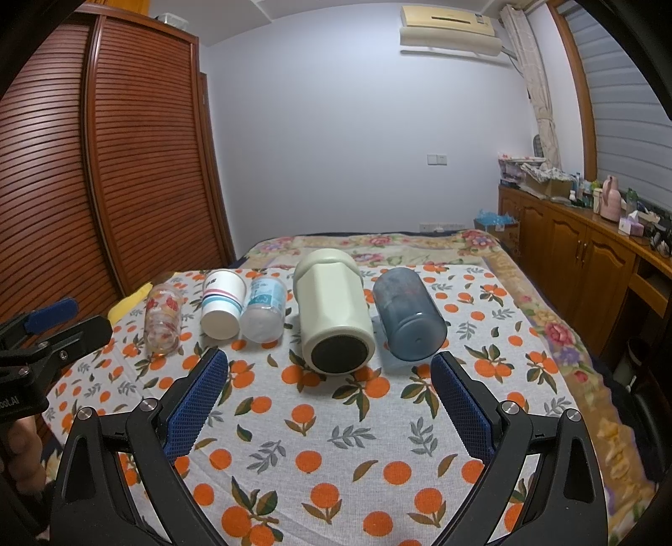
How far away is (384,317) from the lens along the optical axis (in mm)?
275

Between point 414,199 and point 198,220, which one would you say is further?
point 414,199

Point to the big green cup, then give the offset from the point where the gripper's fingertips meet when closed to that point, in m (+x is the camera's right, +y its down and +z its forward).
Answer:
[334,312], offset (0.003, -0.005, 0.104)

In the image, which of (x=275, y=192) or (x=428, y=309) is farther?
(x=275, y=192)

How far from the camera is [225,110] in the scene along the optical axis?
190.3 centimetres

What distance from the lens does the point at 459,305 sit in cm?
33.6

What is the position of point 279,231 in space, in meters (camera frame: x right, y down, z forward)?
(-0.479, -0.448, 2.399)

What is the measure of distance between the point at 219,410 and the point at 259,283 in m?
0.174

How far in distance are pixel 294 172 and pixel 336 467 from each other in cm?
225.7

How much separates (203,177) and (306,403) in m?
1.352

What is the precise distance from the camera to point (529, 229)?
1.406 m

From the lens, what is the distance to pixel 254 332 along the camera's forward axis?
300mm

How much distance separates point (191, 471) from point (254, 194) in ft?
7.843

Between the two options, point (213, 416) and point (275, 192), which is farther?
point (275, 192)

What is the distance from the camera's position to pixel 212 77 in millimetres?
1739

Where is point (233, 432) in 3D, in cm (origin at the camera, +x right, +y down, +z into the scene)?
(-8.8, 14.1, 19.4)

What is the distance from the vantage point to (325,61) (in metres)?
1.612

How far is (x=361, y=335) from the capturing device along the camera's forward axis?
0.735 feet
